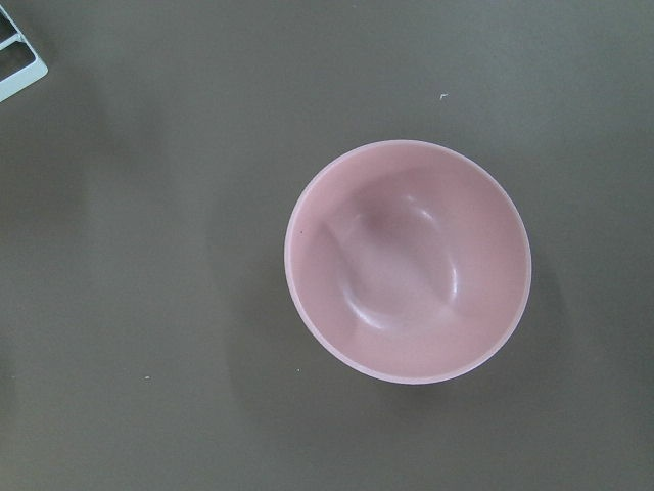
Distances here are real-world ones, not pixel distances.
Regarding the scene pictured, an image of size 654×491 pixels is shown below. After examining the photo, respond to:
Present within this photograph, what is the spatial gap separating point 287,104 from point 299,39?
54 mm

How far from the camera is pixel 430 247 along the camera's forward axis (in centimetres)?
31.7

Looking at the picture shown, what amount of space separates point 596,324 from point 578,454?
0.082 metres

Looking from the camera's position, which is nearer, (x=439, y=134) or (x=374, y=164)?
(x=374, y=164)

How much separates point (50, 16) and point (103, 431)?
0.294 meters

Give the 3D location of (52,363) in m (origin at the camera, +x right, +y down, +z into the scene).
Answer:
(-0.168, 0.070, 0.289)

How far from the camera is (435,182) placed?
0.298 m

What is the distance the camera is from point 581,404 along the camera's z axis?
0.299m

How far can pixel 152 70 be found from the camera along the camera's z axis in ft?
1.115

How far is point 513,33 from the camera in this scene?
36.2 cm

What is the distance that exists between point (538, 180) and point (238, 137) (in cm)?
21.2

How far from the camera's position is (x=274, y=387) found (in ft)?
0.961

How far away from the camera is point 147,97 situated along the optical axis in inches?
13.17

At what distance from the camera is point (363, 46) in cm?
35.3

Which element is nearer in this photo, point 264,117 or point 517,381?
point 517,381

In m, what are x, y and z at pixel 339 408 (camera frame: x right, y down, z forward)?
(0.008, 0.099, 0.292)

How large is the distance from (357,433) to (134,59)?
0.298 meters

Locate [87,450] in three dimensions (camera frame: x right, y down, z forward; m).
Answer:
(-0.141, 0.119, 0.279)

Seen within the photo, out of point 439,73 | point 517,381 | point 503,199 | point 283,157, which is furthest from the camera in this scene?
point 439,73

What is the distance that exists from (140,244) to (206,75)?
0.131 metres

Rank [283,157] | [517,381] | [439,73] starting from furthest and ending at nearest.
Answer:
1. [439,73]
2. [283,157]
3. [517,381]

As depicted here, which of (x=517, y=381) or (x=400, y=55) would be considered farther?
(x=400, y=55)

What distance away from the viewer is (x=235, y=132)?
0.332 meters
